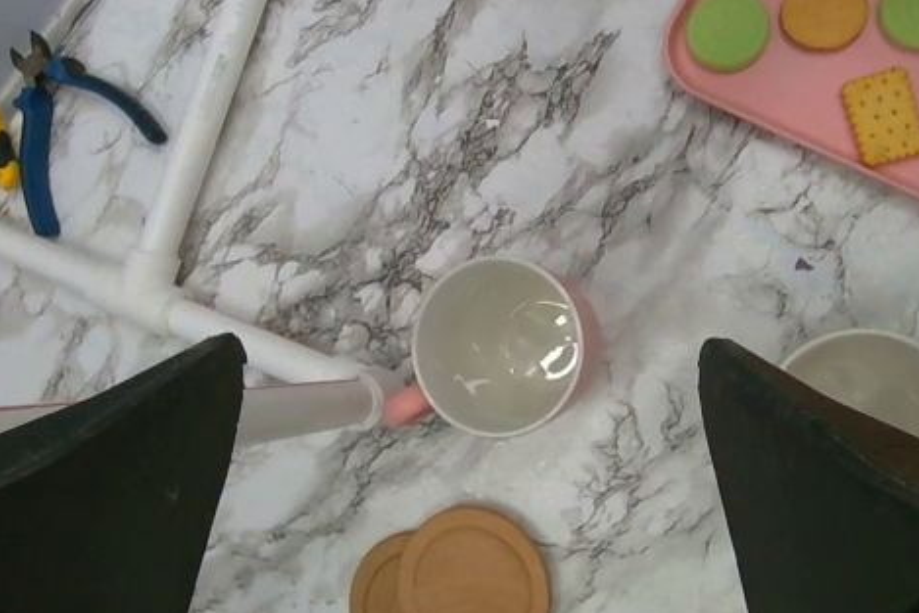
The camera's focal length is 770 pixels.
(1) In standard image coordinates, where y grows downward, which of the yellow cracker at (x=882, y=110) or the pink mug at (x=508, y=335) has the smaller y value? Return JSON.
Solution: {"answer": "the yellow cracker"}
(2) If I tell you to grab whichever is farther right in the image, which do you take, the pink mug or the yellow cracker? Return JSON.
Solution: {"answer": "the yellow cracker"}
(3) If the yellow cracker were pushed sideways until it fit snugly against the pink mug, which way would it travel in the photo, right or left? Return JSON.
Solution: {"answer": "left"}
